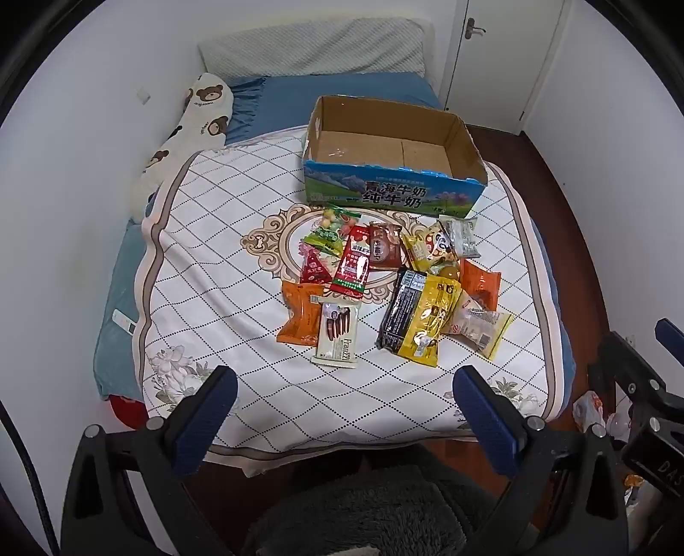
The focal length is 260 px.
Input: Give me the depth of the surface at [340, 430]. Give it in mm. Format: JSON
Output: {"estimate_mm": 325}
Input: Give me the depth of the surface at [519, 177]. Give it in mm. Format: JSON
Output: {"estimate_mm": 1473}
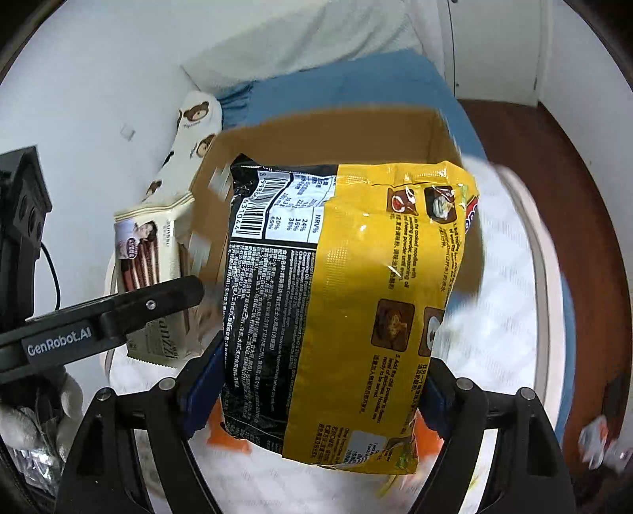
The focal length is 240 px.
Input: Give me the depth of the surface at [499, 266]. Give it in mm. Format: JSON
Output: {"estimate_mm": 212}
Input: Give me the depth of the surface at [369, 236]. Give it in mm. Format: JSON
Output: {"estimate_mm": 84}
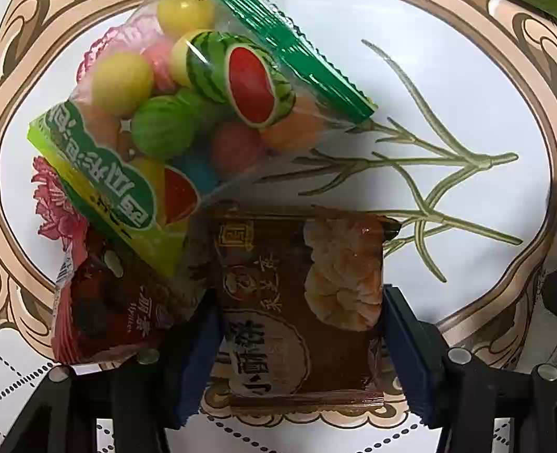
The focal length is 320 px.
Input: Give me the depth of the surface at [397, 193]. Give it in mm. Format: JSON
Output: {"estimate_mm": 110}
Input: Give me the depth of the surface at [357, 265]. Give it in mm. Format: JSON
Output: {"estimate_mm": 94}
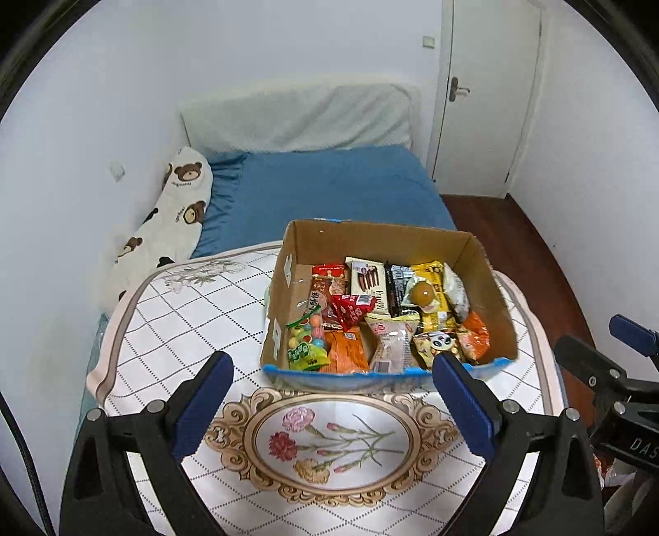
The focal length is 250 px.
Input: Give me the depth of the surface at [153, 366]. Give it in mm. Format: JSON
Output: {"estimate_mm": 316}
Input: Give me the depth of the surface at [116, 346]. Give it in mm. Format: JSON
Output: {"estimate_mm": 314}
